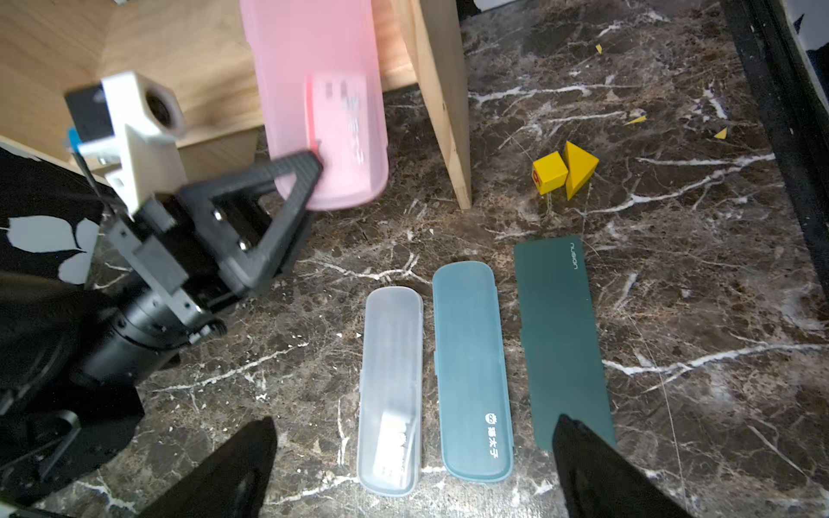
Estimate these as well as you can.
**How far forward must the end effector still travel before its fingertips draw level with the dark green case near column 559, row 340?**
17 cm

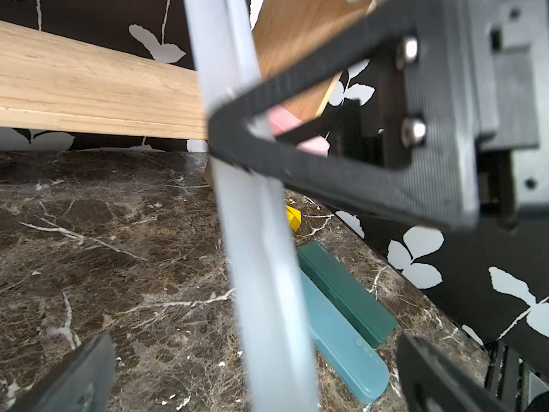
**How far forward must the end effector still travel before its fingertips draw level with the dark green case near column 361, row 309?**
28 cm

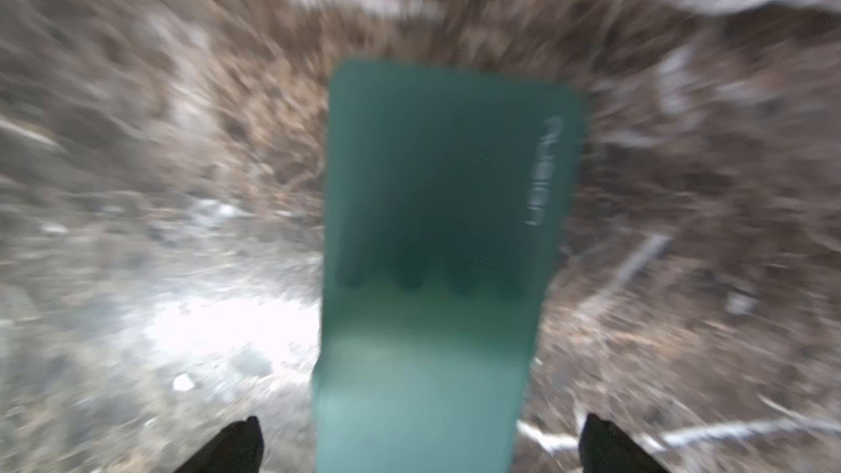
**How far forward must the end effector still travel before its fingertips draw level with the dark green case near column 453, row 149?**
4 cm

